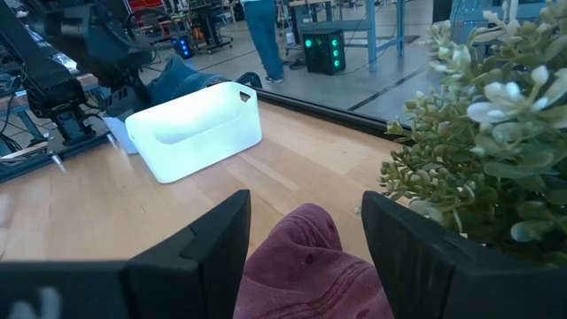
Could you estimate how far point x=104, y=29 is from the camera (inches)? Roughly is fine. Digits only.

16

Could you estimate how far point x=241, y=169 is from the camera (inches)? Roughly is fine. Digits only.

17

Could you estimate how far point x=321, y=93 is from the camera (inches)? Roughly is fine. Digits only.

116

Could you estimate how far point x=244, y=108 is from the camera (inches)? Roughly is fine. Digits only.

17

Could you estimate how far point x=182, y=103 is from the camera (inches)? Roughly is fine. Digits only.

20

